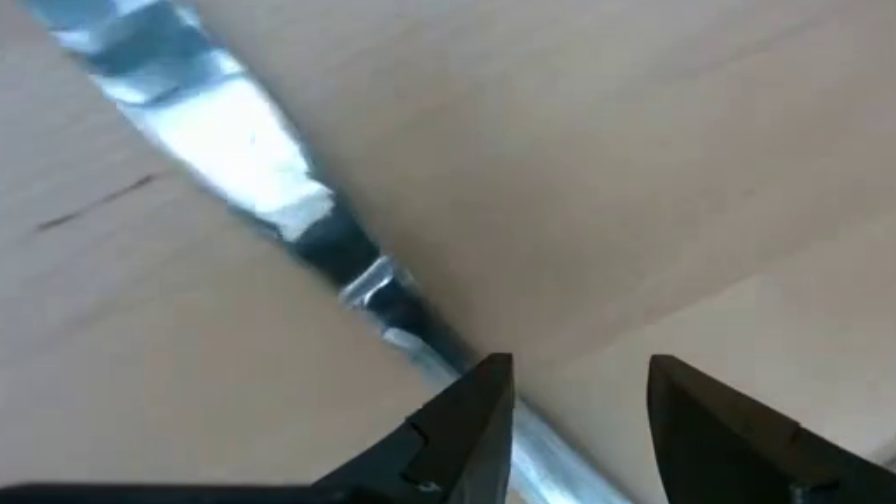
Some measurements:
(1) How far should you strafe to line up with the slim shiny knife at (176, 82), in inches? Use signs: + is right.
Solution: -2.7
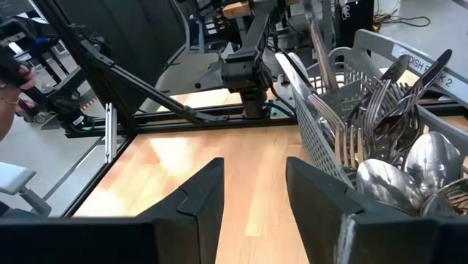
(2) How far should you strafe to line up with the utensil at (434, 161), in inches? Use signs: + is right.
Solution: +5.3
